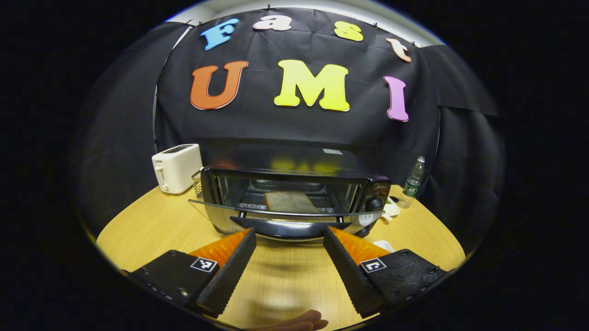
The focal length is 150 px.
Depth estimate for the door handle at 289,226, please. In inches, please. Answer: 5.8
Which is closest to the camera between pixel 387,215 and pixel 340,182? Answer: pixel 340,182
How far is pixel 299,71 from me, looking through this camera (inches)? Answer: 21.7
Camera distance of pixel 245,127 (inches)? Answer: 24.5
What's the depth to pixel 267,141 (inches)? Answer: 25.3
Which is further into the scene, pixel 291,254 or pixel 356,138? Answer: pixel 356,138
